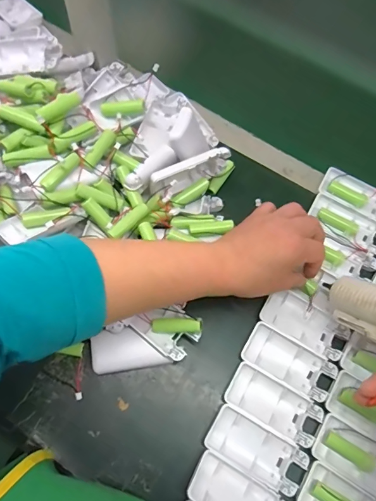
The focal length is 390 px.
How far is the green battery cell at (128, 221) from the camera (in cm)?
40.6
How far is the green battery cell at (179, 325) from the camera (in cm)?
39.6
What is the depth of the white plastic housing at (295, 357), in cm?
40.9
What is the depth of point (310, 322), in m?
0.415
